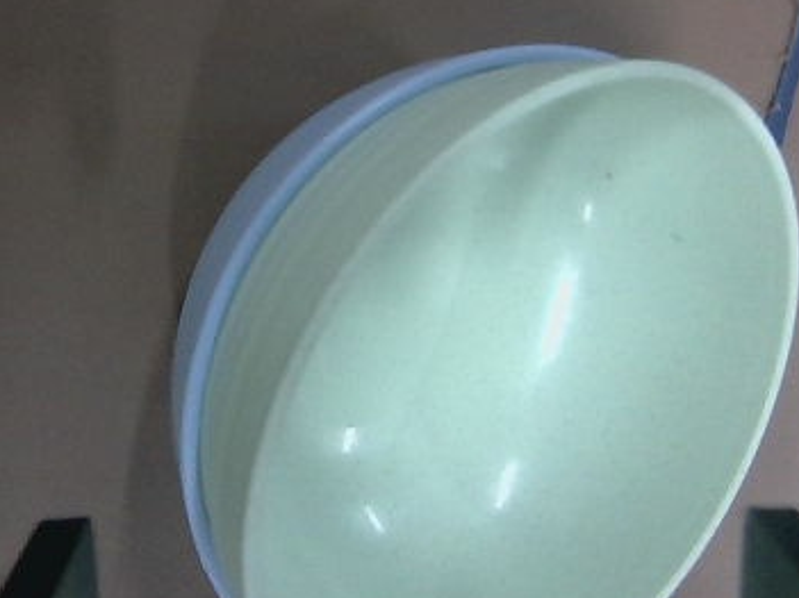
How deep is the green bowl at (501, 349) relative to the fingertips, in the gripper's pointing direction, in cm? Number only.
10.1

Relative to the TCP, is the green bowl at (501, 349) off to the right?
yes

